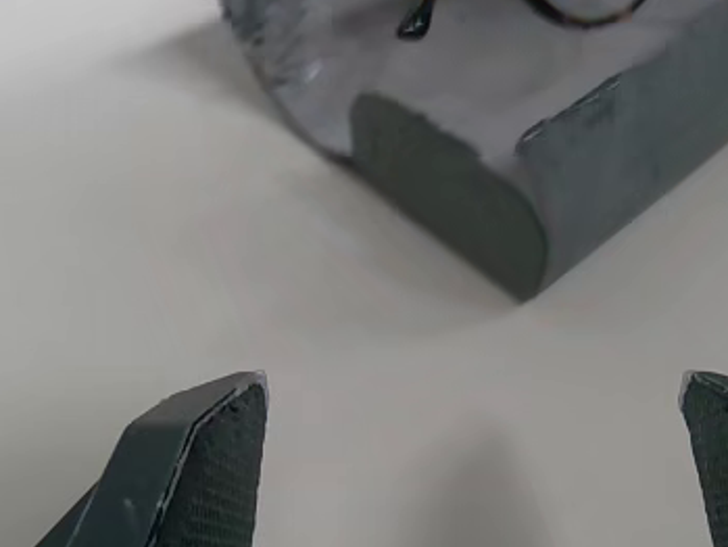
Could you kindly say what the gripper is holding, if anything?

Nothing; it's empty

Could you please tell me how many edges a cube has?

12 edges

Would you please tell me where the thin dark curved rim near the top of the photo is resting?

Inside the open grey case

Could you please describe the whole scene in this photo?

An open grey case with a pale lining sits on a plain, light-coloured surface, partly cut off at the top of the photo. Inside it are dark, slender parts that look like a pair of glasses. Two dark gripper fingers reach in from the bottom left and bottom right.

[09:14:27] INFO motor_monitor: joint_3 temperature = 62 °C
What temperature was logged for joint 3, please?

62 °C

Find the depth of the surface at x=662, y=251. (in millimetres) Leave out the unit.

174

